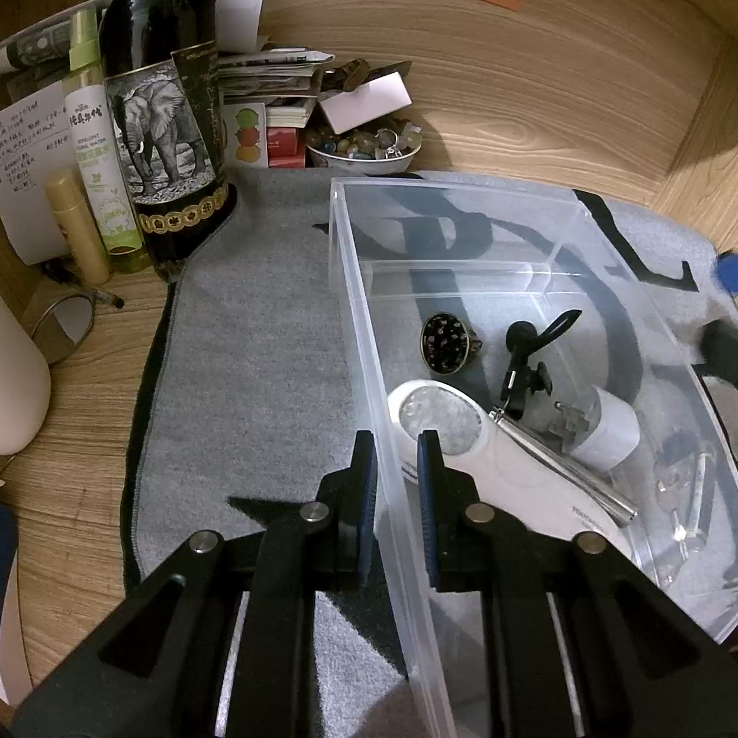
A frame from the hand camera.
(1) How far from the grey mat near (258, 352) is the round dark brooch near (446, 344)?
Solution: 10.5 cm
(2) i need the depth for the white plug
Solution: 15.6 cm
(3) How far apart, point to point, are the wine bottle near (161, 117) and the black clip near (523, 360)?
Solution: 23.9 cm
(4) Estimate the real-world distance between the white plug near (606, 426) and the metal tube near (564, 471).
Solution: 3.1 cm
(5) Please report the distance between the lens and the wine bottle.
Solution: 12.9 cm
